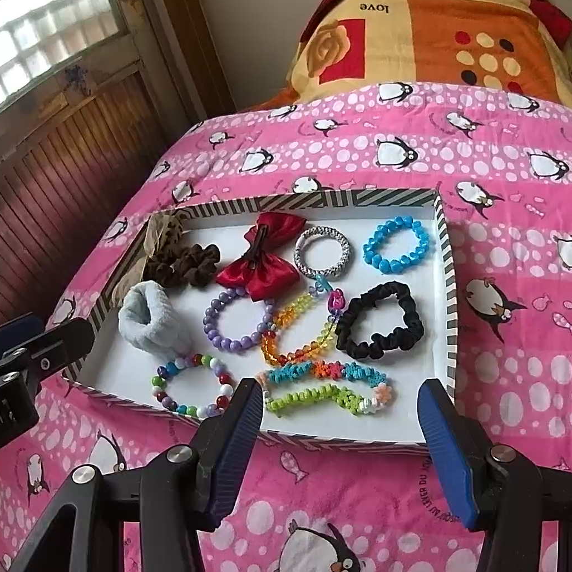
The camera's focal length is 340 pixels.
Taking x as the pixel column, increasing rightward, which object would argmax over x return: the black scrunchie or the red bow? The black scrunchie.
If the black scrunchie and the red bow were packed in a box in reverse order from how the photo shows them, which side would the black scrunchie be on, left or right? Left.
